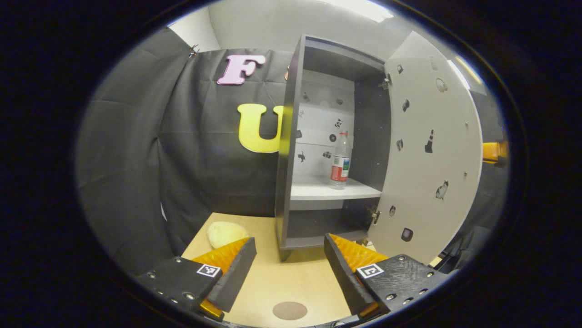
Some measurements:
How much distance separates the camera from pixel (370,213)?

~483 mm

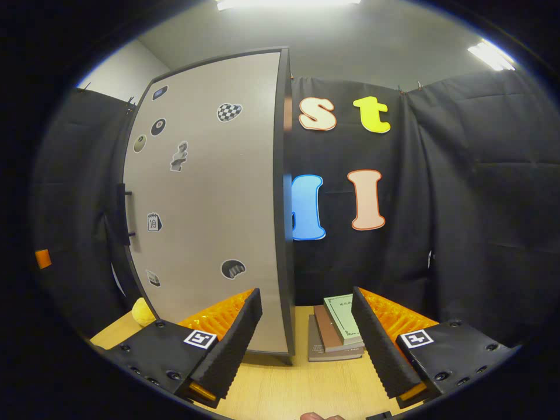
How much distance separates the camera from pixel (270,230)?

~303 mm

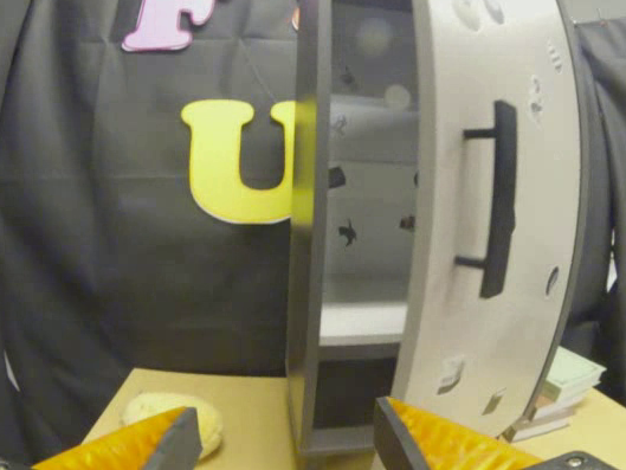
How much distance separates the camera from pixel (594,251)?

~935 mm

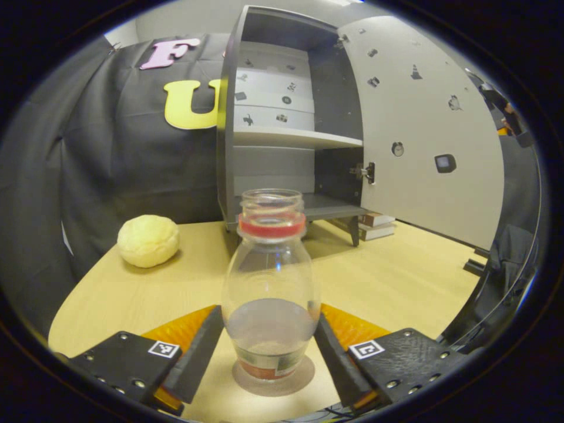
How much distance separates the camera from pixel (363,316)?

~245 mm

